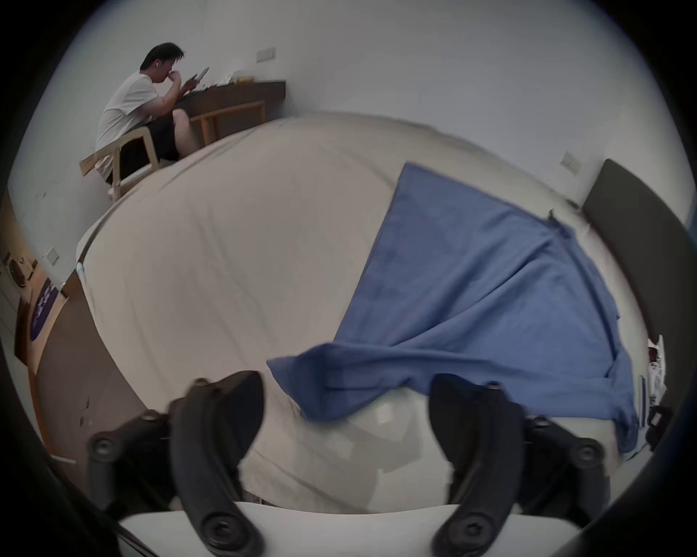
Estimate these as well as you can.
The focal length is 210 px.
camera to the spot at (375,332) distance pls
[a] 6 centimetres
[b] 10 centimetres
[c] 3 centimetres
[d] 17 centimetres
[d] 17 centimetres
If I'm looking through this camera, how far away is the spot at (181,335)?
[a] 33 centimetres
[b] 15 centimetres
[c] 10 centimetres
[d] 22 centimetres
[b] 15 centimetres
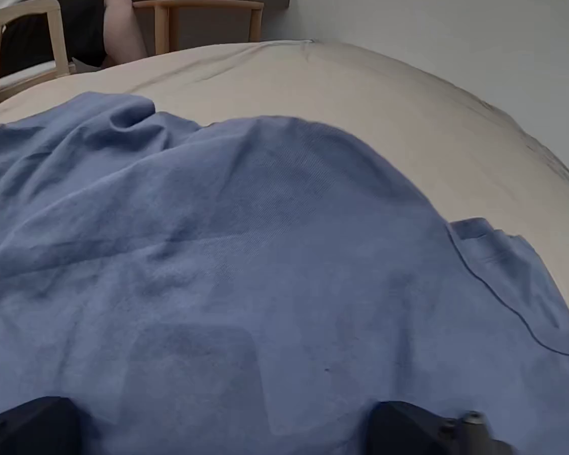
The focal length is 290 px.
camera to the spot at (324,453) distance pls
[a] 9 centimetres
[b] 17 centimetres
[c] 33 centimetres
[a] 9 centimetres
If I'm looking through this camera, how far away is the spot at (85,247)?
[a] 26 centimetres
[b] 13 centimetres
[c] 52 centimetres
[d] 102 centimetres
[b] 13 centimetres
